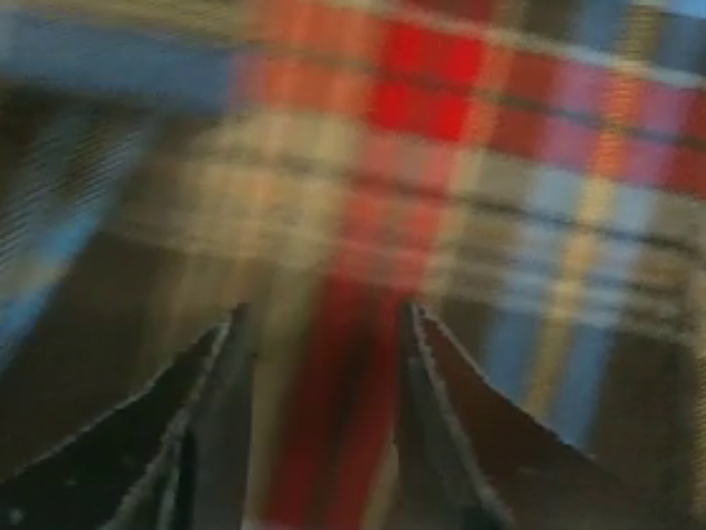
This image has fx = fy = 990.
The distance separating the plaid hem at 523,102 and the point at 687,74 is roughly 26 millimeters.
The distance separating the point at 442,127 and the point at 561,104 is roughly 19 millimeters.
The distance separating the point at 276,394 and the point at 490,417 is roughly 67 millimeters.
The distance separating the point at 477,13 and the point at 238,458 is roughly 74 millimeters.
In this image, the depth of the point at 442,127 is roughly 154 millimeters.
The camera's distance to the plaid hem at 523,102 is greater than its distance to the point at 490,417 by 54 millimeters.
